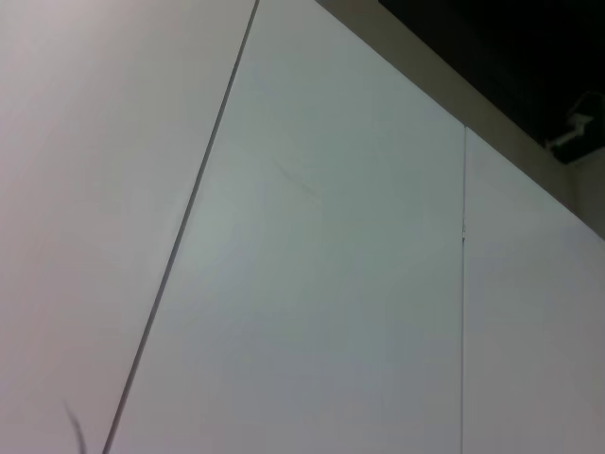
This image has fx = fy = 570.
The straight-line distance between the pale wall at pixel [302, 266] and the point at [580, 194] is 194.7 cm.
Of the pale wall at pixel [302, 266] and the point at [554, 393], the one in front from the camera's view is the pale wall at pixel [302, 266].
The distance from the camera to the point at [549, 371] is 75.6 cm.
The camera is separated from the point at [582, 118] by 209.9 cm.
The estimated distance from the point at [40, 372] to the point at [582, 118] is 214.7 cm.
